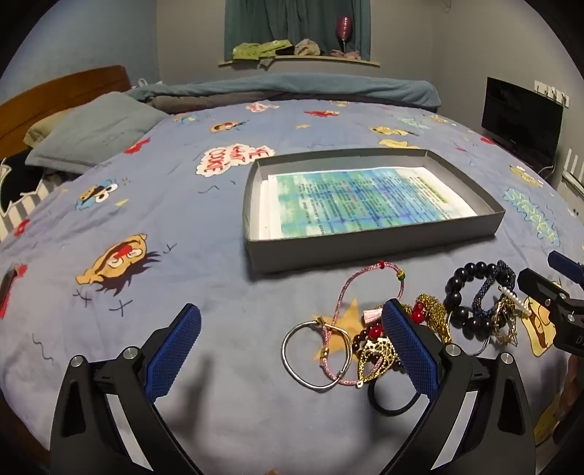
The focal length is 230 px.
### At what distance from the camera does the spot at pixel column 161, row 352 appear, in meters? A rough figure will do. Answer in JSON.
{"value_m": 0.06}

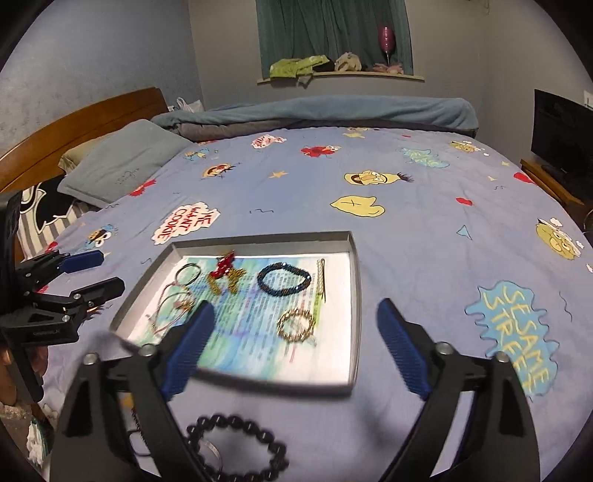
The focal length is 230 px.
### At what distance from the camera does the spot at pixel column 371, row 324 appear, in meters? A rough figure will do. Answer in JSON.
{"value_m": 0.21}

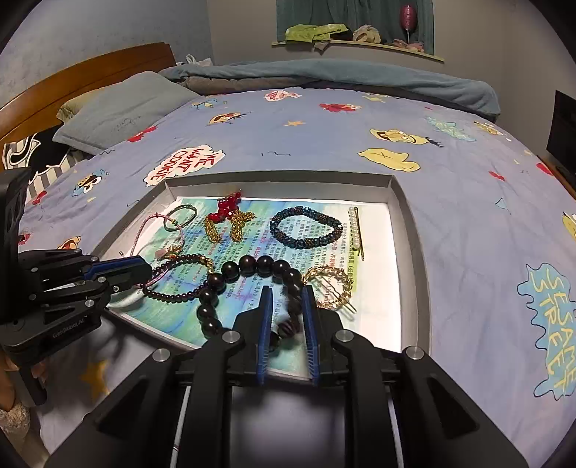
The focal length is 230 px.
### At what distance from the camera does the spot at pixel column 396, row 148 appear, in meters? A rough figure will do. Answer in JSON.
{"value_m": 0.35}

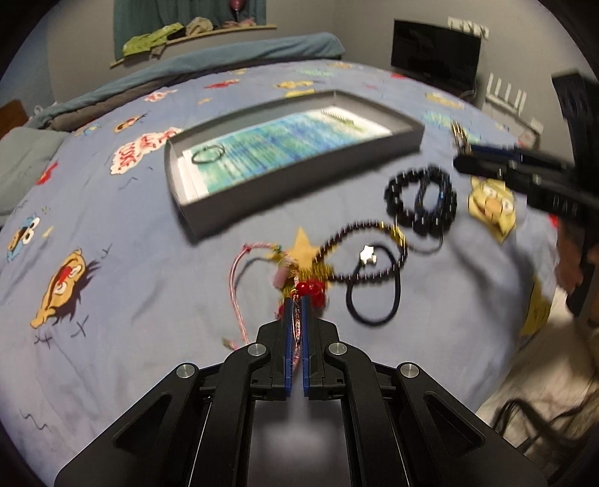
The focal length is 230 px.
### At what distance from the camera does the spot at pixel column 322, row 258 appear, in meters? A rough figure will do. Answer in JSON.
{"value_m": 0.16}

